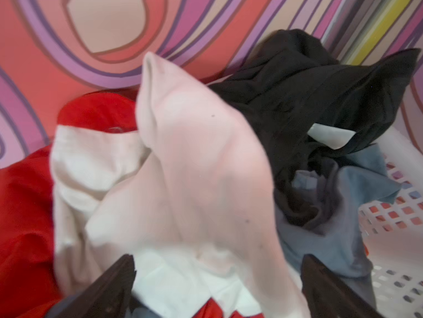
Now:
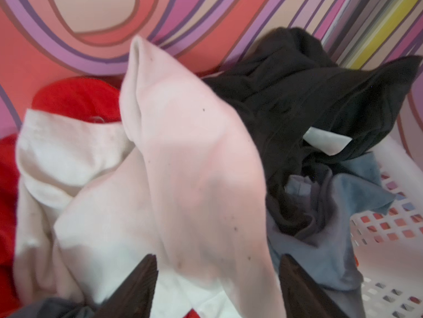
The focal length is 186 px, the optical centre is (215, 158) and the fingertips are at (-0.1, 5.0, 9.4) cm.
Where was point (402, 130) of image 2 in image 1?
[408, 121]
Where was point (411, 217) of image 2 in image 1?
[418, 205]
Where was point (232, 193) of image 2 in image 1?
[242, 190]
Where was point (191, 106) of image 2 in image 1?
[201, 113]
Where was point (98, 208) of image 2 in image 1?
[122, 210]
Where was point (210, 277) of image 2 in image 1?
[226, 268]
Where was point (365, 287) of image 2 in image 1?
[375, 274]
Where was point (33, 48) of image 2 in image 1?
[58, 69]
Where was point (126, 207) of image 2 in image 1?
[147, 207]
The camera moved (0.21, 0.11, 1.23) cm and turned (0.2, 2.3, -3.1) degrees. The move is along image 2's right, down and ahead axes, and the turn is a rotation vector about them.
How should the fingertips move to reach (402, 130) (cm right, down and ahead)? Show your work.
Match in image 1: (408, 121)
Lens distortion: small
With the camera's turn undone = (408, 121) rotated by (-0.2, -2.3, 3.1) degrees = (395, 133)
Shift in x = 395 − 402 = -7 px, too small to triangulate
Estimated depth ≈ 21.8 cm
Right of the camera ≈ 22.1 cm
Down from the camera ≈ -3.2 cm
Offset = (right, down, depth) − fingertips = (22.1, -3.2, 21.8) − (-0.1, 5.0, 9.4) = (22.2, -8.2, 12.4) cm
If I closed now, would that point be between the fingertips? no
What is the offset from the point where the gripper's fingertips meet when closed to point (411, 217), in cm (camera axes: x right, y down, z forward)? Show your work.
Match in image 1: (418, 205)
Lens distortion: small
With the camera's turn undone = (418, 205) rotated by (-0.2, -2.3, 3.1) degrees = (400, 214)
Shift in x = 400 − 411 = -11 px
Pixels from centre = 400 − 215 = 185 px
Depth = (focal length × move right − pixels from centre × move ahead) / shift = (186 × 0.21 − 185 × 1.23) / (-11) = (39.06 − 227.55) / (-11) = -188.49 / (-11) = 17.1 cm
Right of the camera ≈ 18.1 cm
Down from the camera ≈ 5.1 cm
Offset = (right, down, depth) − fingertips = (18.1, 5.1, 17.1) − (-0.1, 5.0, 9.4) = (18.2, 0.1, 7.7) cm
If I closed now, would that point be between the fingertips? no
